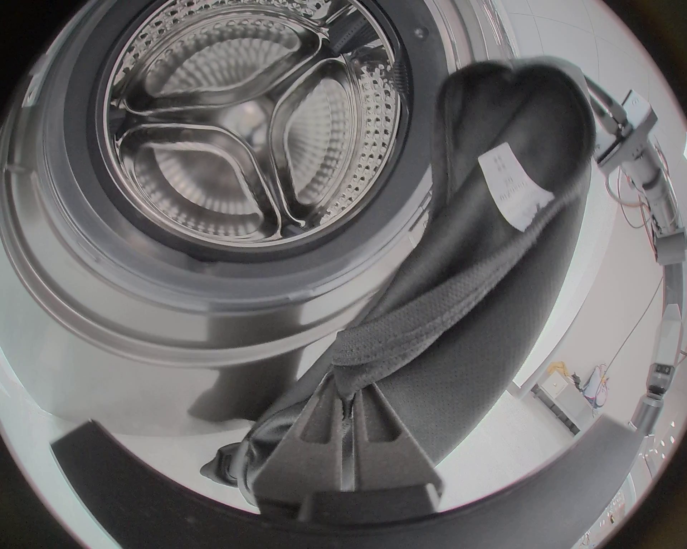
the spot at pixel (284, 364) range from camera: 18.7 cm.
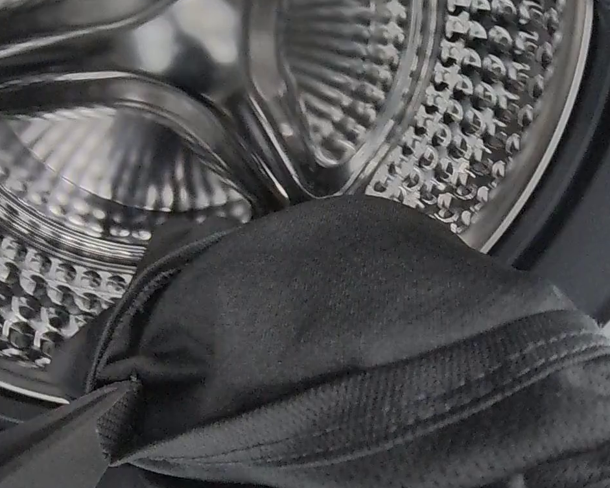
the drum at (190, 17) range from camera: 21.5 cm.
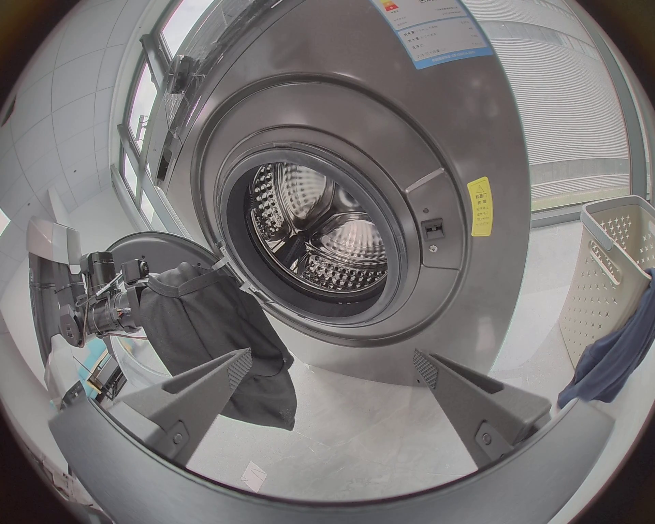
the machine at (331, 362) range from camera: 45.6 cm.
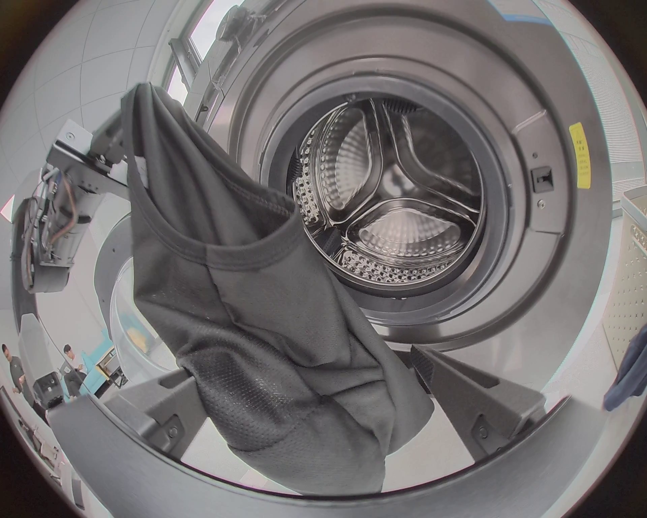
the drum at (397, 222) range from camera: 46.3 cm.
